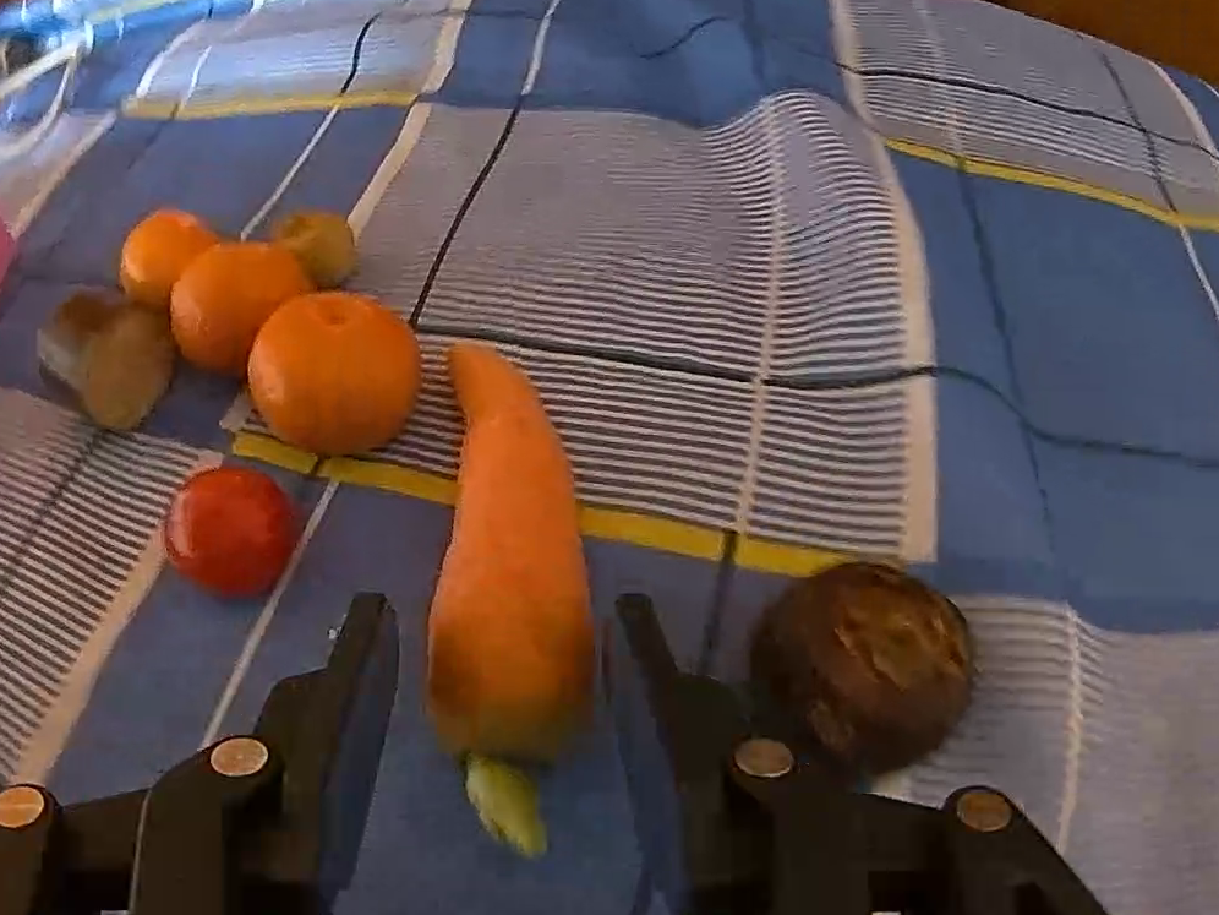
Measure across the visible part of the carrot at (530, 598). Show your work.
True size ~ 2.7 cm
Opposite edges: (433, 595), (589, 600)
Size in the image = sqrt((589 - 433)**2 + (600 - 595)**2) = 156 px
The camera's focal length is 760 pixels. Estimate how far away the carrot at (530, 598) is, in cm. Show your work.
Distance = focal length * true size / size in the image = 760 * 2.7 / 156 = 13.2 cm
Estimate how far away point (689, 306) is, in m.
0.19
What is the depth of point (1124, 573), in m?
0.13
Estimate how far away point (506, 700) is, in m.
0.11
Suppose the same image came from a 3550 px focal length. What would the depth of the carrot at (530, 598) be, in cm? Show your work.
Distance = focal length * true size / size in the image = 3550 * 2.7 / 156 = 61.4 cm
